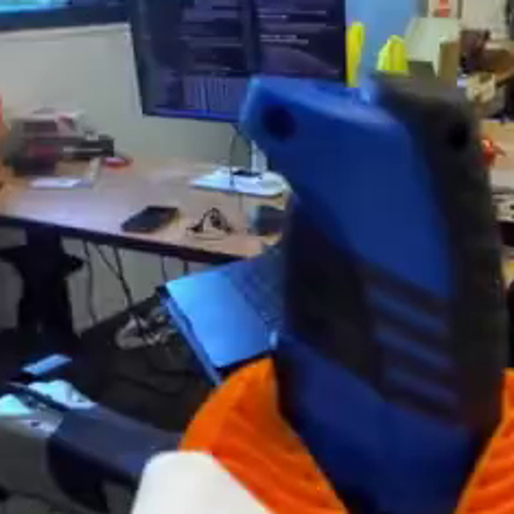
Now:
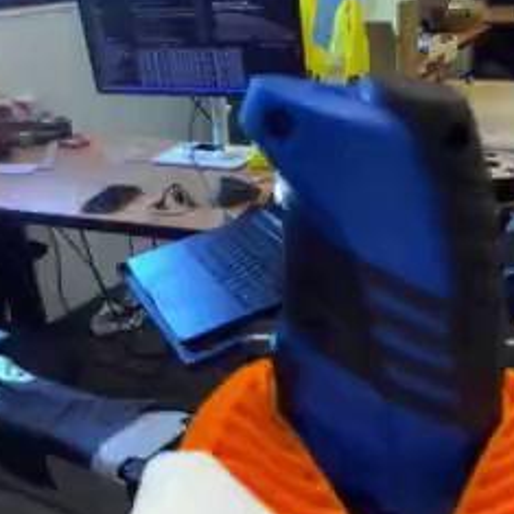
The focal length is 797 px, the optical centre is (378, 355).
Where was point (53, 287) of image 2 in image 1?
[83, 300]
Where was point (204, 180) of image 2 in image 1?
[242, 206]
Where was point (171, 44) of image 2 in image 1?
[218, 73]
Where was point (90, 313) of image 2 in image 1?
[116, 327]
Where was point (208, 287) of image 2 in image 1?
[244, 315]
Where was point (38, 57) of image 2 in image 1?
[87, 77]
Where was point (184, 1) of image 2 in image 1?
[234, 31]
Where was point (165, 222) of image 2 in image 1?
[201, 245]
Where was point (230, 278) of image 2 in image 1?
[267, 309]
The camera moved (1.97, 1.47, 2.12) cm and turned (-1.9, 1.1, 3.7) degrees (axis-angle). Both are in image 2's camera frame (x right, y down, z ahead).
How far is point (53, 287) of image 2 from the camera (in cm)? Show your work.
Same point in image 1: (83, 300)
Lens distortion: small
Without the rotation = (83, 300) rotated by (1.9, -1.1, -3.7) degrees = (61, 293)
Shift in x = 61 − 53 = 8 px, too small to triangulate
Depth by eye ≈ 308.6 cm
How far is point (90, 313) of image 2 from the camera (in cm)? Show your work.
Same point in image 1: (116, 327)
Lens distortion: small
Without the rotation = (116, 327) rotated by (1.9, -1.1, -3.7) degrees = (96, 318)
Shift in x = 96 − 90 = 6 px, too small to triangulate
Depth by eye ≈ 326.8 cm
